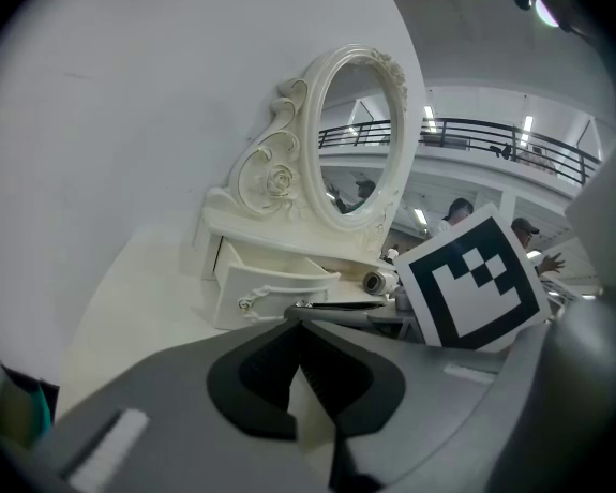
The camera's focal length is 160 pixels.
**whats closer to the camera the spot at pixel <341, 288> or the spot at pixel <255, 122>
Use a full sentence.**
From the camera's viewpoint, the closer of the spot at pixel <341, 288> and the spot at pixel <255, 122> is the spot at pixel <255, 122>.

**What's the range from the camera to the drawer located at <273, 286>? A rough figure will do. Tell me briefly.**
The depth of the drawer located at <273, 286> is 16 cm.

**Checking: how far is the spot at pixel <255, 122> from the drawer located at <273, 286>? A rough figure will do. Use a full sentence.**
Measured point to point, the spot at pixel <255, 122> and the drawer located at <273, 286> are 34 cm apart.

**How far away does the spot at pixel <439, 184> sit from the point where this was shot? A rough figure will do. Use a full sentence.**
The distance from the camera to the spot at pixel <439, 184> is 267 cm.

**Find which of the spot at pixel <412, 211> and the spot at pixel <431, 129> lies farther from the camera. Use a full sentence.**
Between the spot at pixel <412, 211> and the spot at pixel <431, 129>, the more distant from the lens is the spot at pixel <412, 211>.

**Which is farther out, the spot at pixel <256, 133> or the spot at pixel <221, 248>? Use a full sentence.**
Of the spot at pixel <256, 133> and the spot at pixel <221, 248>, the one farther from the camera is the spot at pixel <256, 133>.

